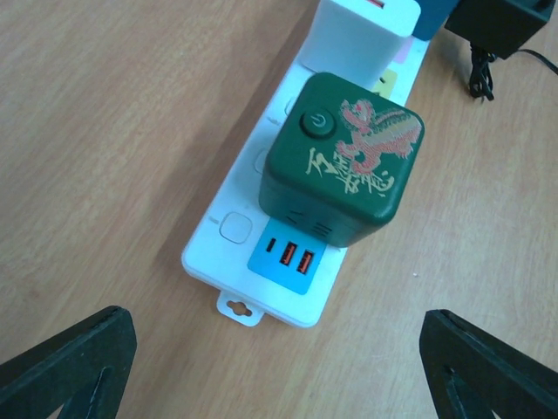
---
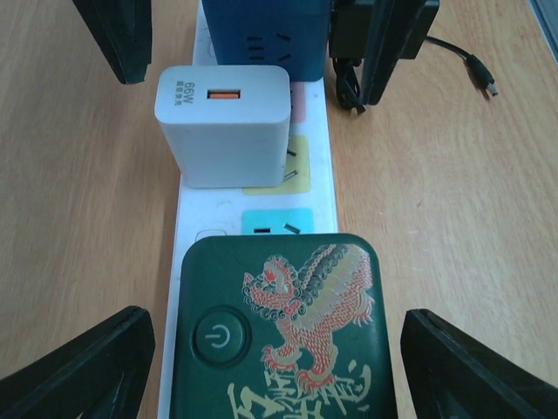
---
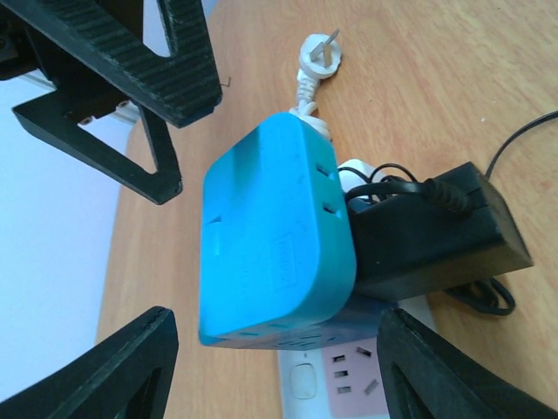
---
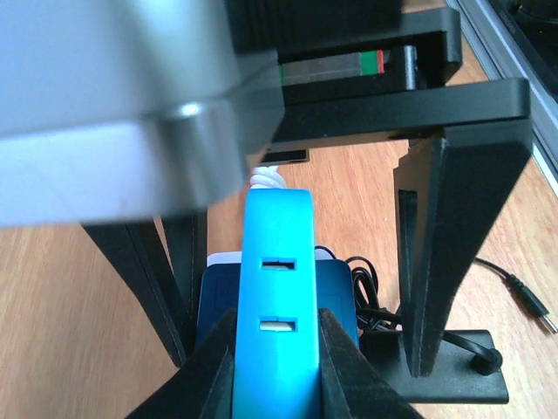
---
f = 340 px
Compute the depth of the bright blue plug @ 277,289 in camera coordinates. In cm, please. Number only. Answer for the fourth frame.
7.1

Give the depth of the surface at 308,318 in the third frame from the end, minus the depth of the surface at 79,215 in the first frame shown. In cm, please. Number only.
-11.6

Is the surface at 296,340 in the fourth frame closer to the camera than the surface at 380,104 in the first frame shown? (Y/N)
Y

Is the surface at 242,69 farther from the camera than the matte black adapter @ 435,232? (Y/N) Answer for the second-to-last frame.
Y

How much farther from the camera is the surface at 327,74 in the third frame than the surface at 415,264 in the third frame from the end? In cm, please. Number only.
7.5

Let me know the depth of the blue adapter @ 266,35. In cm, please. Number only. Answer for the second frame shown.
16.0

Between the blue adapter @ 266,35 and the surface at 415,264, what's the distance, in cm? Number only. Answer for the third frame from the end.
13.9

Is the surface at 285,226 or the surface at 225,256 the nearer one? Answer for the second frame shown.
surface at 225,256

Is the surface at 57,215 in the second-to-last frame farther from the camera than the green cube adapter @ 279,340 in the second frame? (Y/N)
Y

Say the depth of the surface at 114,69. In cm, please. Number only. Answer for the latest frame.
2.8

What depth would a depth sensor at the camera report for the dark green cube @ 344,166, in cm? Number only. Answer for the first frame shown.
13.5

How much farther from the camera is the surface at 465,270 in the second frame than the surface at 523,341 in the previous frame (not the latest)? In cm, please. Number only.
5.1

